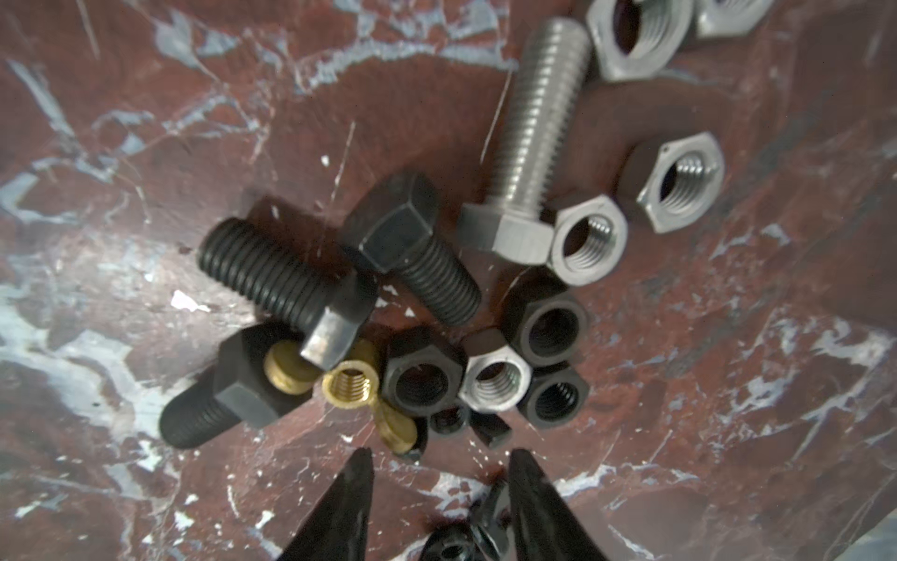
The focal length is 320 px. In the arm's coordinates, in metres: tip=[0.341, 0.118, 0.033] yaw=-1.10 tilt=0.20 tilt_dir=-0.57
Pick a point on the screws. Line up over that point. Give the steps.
Screws: at (277, 279)
Going straight down, the gripper lands at: (425, 422)
Offset right in the image: about -0.036 m
Offset up in the image: about 0.054 m
Image right, in the arm's axes = (cos(yaw), sin(yaw)) = (cos(-1.10), sin(-1.10)) = (0.454, -0.891)
Image up, in the arm's axes = (-sin(yaw), cos(yaw)) = (0.891, 0.454)
Move = offset right * image right + offset up * image up = -0.036 * (0.454, -0.891) + 0.054 * (0.891, 0.454) = (0.032, 0.057) m
Goal = tip + move = (0.341, 0.118) + (0.032, 0.057) = (0.373, 0.175) m
Length of the move = sqrt(0.032^2 + 0.057^2) = 0.065 m
Lined up to begin with (within 0.02 m)? 0.065 >= 0.02, so no
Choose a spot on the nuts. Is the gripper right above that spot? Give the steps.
Nuts: at (587, 237)
Going straight down, the gripper lands at: (425, 422)
Offset right in the image: about 0.051 m
Offset up in the image: about 0.058 m
Image right, in the arm's axes = (cos(yaw), sin(yaw)) = (cos(-1.10), sin(-1.10)) = (0.454, -0.891)
Image up, in the arm's axes = (-sin(yaw), cos(yaw)) = (0.891, 0.454)
Move = offset right * image right + offset up * image up = 0.051 * (0.454, -0.891) + 0.058 * (0.891, 0.454) = (0.075, -0.019) m
Goal = tip + move = (0.341, 0.118) + (0.075, -0.019) = (0.416, 0.099) m
Length of the move = sqrt(0.075^2 + (-0.019)^2) = 0.077 m
Lined up (within 0.02 m)? 0.077 >= 0.02, so no
